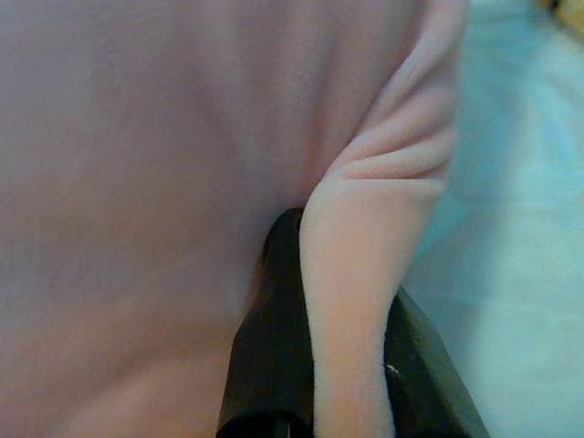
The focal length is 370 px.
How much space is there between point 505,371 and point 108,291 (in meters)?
0.123

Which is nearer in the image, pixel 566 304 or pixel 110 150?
pixel 110 150

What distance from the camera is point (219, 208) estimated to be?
0.080m

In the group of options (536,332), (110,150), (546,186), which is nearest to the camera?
(110,150)

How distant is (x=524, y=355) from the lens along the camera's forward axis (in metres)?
0.124

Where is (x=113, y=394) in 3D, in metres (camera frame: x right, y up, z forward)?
(-0.035, -0.035, 0.074)

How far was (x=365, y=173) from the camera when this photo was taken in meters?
0.077

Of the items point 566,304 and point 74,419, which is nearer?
point 74,419

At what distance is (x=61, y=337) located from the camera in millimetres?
67

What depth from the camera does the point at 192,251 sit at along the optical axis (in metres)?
0.078

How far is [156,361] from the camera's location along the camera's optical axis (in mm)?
77

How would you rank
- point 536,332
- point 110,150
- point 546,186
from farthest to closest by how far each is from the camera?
point 546,186, point 536,332, point 110,150

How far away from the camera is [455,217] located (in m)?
0.161

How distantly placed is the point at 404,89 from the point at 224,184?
0.044 metres

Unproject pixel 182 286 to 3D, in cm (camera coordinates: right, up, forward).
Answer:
(-2.3, -1.5, 7.8)

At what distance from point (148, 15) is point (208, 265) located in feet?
0.160

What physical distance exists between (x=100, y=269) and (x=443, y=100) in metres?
0.078

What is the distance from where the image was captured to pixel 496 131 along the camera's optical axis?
0.183 metres

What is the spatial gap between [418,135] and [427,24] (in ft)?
0.075

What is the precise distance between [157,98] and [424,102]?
5.5 cm

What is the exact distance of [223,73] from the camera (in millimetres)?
68

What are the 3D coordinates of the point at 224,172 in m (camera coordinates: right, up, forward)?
(-0.014, 0.009, 0.078)

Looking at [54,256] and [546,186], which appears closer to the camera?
[54,256]
